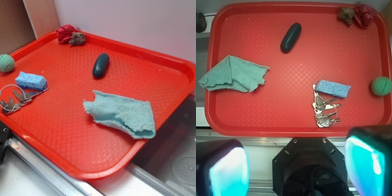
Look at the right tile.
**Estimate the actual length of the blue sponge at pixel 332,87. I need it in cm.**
about 6.5 cm

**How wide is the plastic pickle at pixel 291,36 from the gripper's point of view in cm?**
about 2.6 cm

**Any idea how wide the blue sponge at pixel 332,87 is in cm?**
about 2.7 cm

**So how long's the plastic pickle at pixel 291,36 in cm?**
about 7.0 cm

